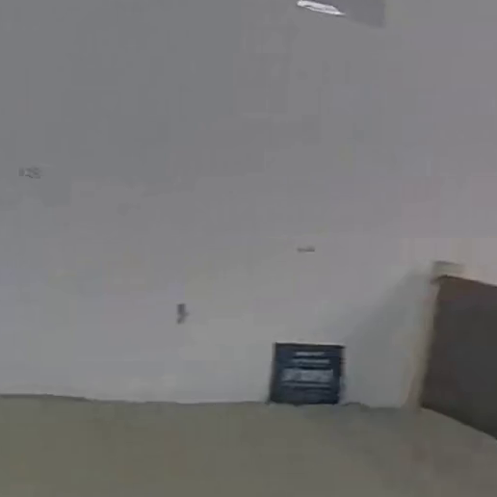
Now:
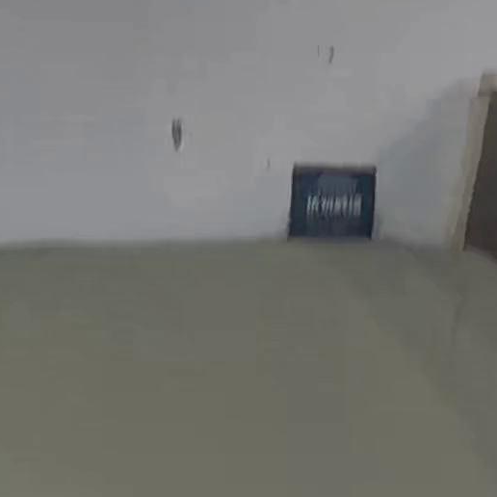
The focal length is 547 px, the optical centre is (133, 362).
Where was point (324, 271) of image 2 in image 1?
[300, 423]
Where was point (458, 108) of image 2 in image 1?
[413, 292]
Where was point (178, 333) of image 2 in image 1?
[186, 468]
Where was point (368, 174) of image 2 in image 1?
[337, 351]
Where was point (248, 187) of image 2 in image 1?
[236, 358]
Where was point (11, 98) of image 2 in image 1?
[46, 267]
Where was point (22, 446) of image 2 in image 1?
out of view
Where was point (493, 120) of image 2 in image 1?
[443, 301]
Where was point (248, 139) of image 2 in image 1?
[239, 318]
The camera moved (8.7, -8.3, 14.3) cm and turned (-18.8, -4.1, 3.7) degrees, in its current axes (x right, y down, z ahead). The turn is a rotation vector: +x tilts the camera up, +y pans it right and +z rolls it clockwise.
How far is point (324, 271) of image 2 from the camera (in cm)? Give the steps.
Same point in image 1: (300, 423)
Lens distortion: too large to triangulate
Estimated depth ~ 84.2 cm
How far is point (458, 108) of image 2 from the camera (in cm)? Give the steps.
Same point in image 1: (413, 292)
Lens distortion: too large to triangulate
Estimated depth ~ 89.8 cm
